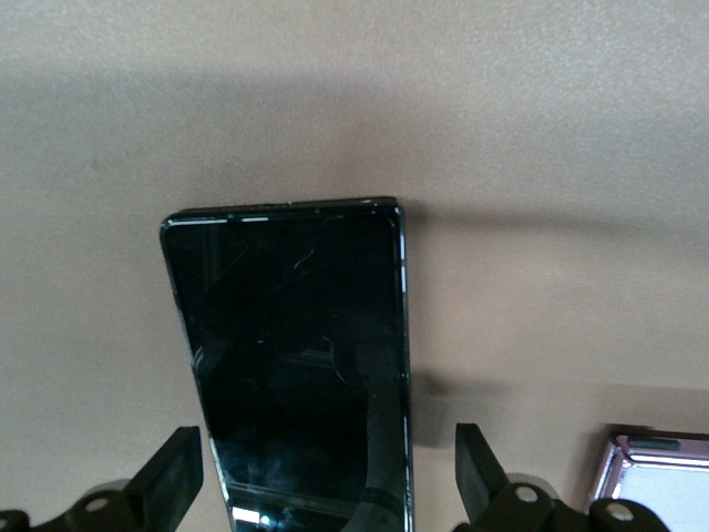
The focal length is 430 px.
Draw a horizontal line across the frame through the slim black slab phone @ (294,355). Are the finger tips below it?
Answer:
yes
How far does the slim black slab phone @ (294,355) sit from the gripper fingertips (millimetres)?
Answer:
47 millimetres
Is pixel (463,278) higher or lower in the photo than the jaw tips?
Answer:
higher
